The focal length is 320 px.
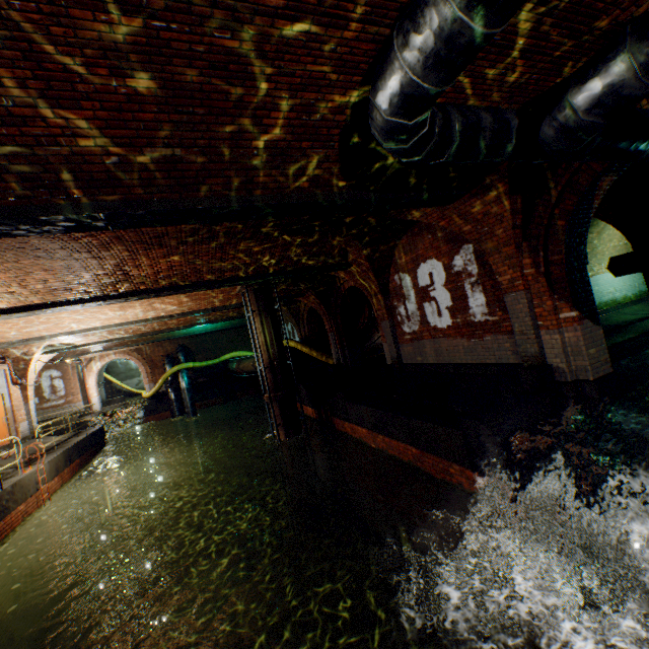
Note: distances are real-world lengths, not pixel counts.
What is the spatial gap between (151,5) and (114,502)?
72.3 ft

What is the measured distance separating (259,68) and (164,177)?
1.72m

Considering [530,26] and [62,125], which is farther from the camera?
[530,26]

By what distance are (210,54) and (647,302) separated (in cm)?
2223

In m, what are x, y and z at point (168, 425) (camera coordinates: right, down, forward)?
(-11.48, 7.44, 23.94)

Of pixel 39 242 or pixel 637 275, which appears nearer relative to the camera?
pixel 39 242

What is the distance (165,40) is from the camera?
2.52 meters

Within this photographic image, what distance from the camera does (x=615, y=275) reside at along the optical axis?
9977 millimetres

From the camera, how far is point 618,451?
15.2 feet

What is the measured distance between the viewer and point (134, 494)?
2086 centimetres

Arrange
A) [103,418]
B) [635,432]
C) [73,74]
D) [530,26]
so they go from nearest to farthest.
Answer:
[73,74]
[530,26]
[635,432]
[103,418]

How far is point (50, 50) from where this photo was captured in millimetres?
2400

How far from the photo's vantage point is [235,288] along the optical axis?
496 inches

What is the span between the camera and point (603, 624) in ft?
14.5

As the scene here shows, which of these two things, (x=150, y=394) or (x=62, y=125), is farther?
(x=150, y=394)

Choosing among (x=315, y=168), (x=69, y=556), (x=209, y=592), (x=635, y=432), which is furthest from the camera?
(x=69, y=556)

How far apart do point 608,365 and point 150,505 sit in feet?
71.1

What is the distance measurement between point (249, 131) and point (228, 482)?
21.0m

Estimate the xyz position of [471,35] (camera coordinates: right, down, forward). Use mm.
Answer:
(1004, -1976, 2223)

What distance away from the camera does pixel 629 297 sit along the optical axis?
54.0ft

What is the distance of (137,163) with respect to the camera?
360 centimetres

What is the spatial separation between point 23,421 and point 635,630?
69.0ft

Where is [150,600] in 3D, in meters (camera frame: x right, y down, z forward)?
(-5.85, 9.29, 10.91)
